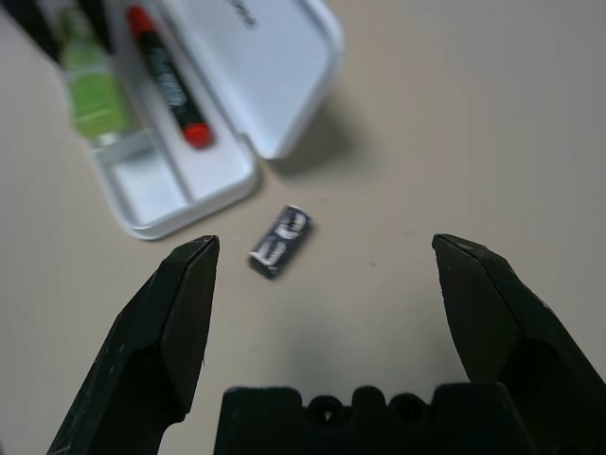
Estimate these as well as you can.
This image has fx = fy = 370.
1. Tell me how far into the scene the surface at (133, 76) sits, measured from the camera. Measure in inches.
The camera is 10.1 in from the surface at (133, 76).
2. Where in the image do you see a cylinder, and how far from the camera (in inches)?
(281, 243), 8.4 in
